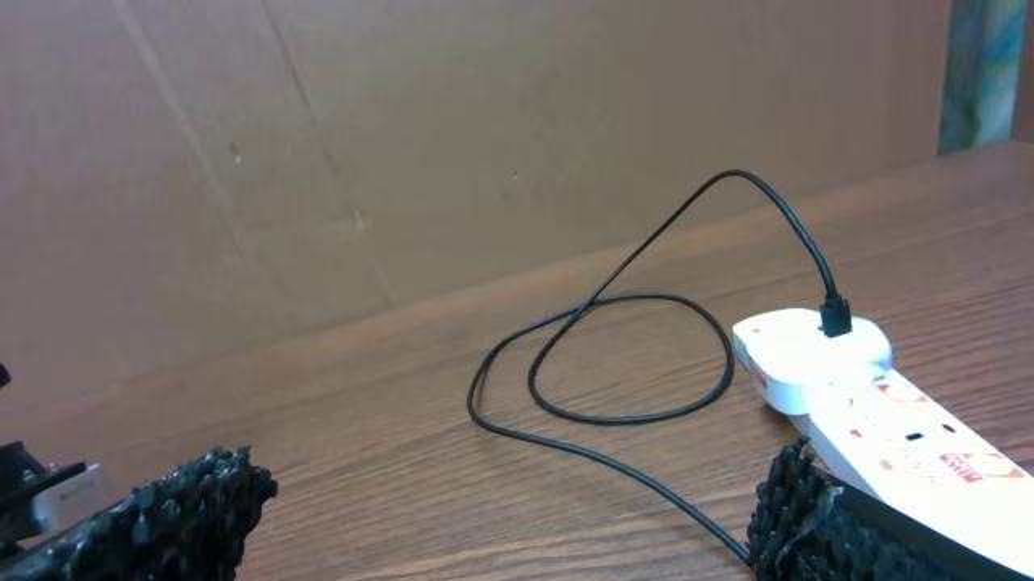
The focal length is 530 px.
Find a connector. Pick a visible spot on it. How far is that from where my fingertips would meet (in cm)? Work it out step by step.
Where the fingertips would meet: at (511, 480), depth ≈ 9.5 cm
Connector: at (834, 309), depth ≈ 29.2 cm
Forward = object depth - fingertip depth = 29.2 - 9.5 = 19.7 cm
Right of the fingertips ≈ 18.1 cm
Down from the fingertips ≈ -2.3 cm
Straight-line distance = √(forward² + right² + down²) = √(19.7² + 18.1² + (-2.3)²) = 26.9 cm
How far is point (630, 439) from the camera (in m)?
0.351
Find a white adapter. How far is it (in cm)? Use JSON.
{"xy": [895, 446], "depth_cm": 25.4}
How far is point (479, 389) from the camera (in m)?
0.449
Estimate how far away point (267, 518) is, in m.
0.381
